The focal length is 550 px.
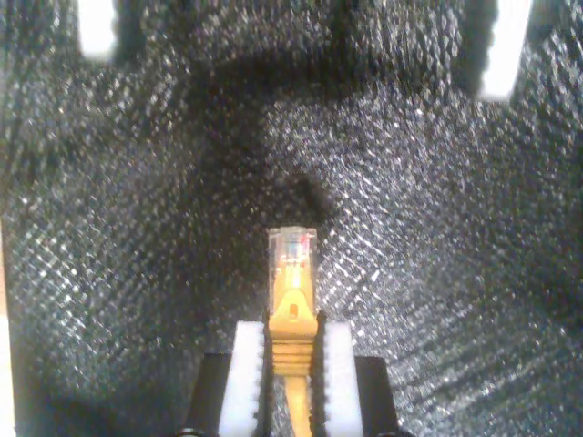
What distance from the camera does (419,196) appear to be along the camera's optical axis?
16.93 inches

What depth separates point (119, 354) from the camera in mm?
436

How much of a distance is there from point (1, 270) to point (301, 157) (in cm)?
25.1

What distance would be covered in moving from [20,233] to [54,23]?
0.539 feet

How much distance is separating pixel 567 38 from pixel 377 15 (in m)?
0.146

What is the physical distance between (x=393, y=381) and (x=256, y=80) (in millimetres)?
258

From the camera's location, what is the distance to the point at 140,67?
430 mm

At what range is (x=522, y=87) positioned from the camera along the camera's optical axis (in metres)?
0.430

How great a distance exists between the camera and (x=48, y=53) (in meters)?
0.429

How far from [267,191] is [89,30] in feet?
0.602

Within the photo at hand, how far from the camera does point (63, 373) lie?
17.30 inches

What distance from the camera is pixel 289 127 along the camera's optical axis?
0.431 meters

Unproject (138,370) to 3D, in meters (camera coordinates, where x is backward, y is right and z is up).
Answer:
(-0.436, -0.124, -0.121)

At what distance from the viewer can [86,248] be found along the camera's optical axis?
1.420ft

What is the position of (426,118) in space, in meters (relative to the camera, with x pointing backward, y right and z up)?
(-0.432, 0.100, 0.076)

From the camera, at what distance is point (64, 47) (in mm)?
429

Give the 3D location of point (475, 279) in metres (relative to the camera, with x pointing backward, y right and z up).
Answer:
(-0.428, 0.136, -0.048)

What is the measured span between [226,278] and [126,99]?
15.8cm
